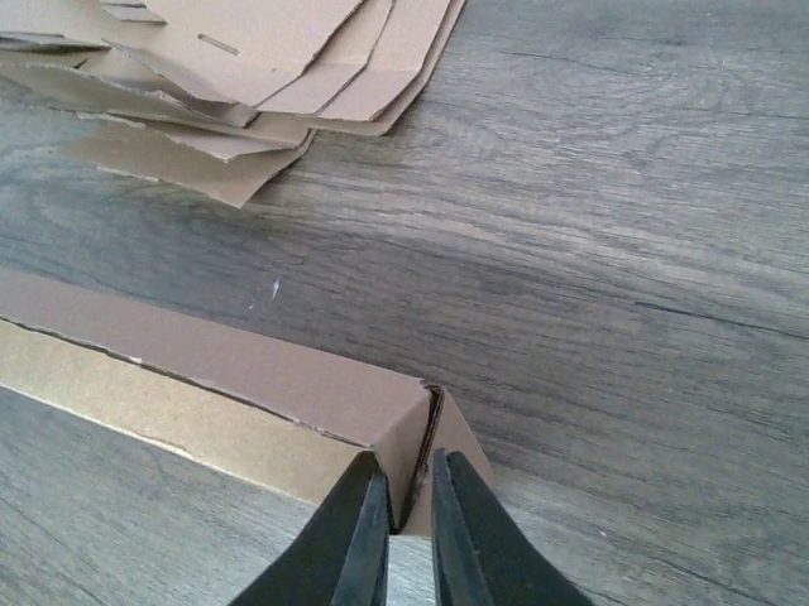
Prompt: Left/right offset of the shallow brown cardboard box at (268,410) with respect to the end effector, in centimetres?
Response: That's 2.7 centimetres to the left.

